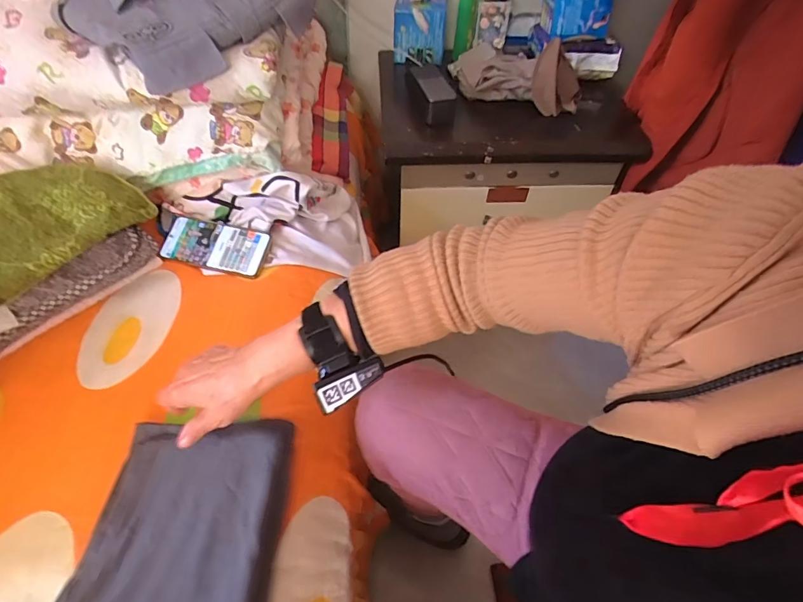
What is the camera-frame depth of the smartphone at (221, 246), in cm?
67.8
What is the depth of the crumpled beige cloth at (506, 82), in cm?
87.5
